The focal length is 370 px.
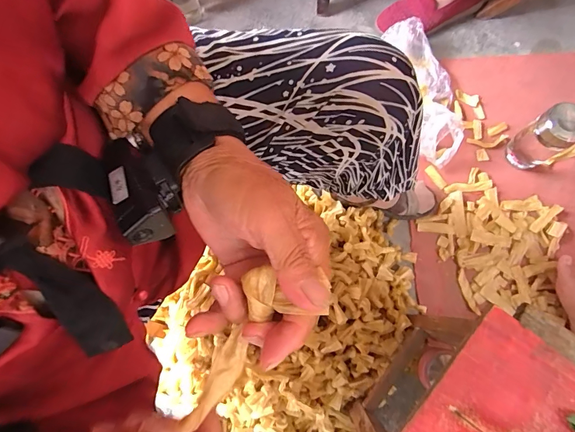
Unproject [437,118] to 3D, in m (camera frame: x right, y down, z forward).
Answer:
(0.296, -0.193, 0.728)

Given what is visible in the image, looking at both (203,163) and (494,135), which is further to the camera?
(494,135)

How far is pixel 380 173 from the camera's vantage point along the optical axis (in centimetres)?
46.5

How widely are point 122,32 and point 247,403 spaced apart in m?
0.549

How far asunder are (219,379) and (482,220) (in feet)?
2.275

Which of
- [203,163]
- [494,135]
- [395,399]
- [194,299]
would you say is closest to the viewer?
[203,163]

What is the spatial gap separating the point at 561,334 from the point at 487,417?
0.098 meters

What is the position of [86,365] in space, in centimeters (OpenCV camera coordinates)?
(-16.1, 12.0, 29.9)

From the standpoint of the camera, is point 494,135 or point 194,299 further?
point 494,135

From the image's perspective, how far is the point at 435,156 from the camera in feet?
2.502

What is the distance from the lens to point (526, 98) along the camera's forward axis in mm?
823

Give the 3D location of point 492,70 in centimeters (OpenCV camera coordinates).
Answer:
(46.1, -32.7, 82.8)

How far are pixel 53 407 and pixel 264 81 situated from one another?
314mm

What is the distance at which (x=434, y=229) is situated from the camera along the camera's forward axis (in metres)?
0.751

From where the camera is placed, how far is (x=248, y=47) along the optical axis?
0.334 metres

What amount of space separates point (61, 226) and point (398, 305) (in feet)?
1.972

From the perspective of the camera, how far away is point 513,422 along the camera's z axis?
28.1cm

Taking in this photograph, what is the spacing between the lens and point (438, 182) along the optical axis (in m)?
0.770

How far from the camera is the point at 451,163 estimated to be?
0.778m

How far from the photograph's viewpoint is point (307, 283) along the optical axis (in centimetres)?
19.2

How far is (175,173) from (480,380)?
0.914 ft

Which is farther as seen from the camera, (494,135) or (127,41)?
(494,135)

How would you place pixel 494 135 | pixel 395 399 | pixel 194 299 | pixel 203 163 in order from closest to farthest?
pixel 203 163, pixel 194 299, pixel 395 399, pixel 494 135
